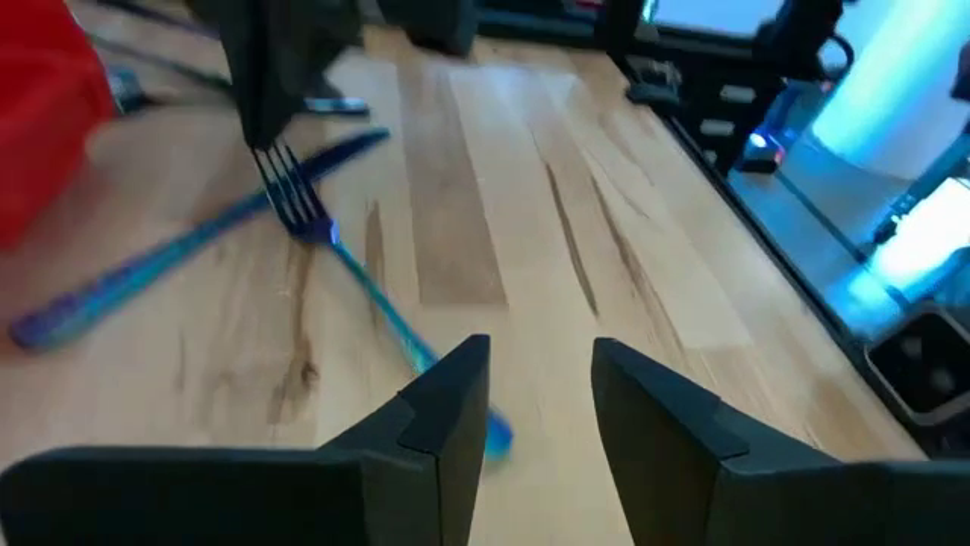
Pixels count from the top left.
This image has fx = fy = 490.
**Question:** Would 0.04 m of travel straight ahead put the fingertips further forward than the slim dark utensil seen at (76, 311)?
**Answer:** no

**Question:** In the wrist camera's frame, what's the left/right, up/down and forward/back translation from the fork seen at (308, 222) to the slim dark utensil seen at (76, 311)?
**Answer:** left: 0.074 m / down: 0.044 m / back: 0.061 m

